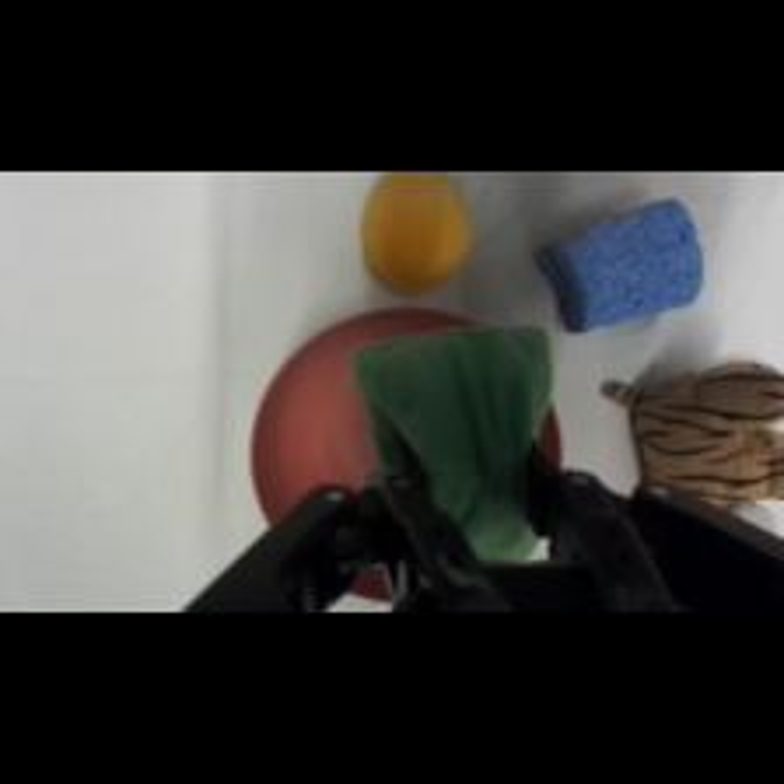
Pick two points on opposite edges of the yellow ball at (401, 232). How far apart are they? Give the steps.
Actual size: about 5.9 cm
Opposite edges: (362, 232), (470, 232)
Apparent size = 470 - 362 = 108 px
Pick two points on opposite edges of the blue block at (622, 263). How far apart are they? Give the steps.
Actual size: about 5.7 cm
Opposite edges: (606, 221), (643, 315)
Apparent size = sqrt((643 - 606)^2 + (315 - 221)^2) = 101 px
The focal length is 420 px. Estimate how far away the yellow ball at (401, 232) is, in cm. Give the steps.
Depth = focal length * actual size / apparent size = 420 * 5.9 / 108 = 22.9 cm
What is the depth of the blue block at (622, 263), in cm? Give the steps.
Depth = focal length * actual size / apparent size = 420 * 5.7 / 101 = 23.7 cm
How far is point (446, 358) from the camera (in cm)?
14.9
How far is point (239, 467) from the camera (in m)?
0.305
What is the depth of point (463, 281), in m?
0.281
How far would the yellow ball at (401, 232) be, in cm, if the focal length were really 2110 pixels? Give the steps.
Depth = focal length * actual size / apparent size = 2110 * 5.9 / 108 = 115.3 cm
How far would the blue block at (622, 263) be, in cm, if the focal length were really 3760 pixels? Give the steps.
Depth = focal length * actual size / apparent size = 3760 * 5.7 / 101 = 212.2 cm
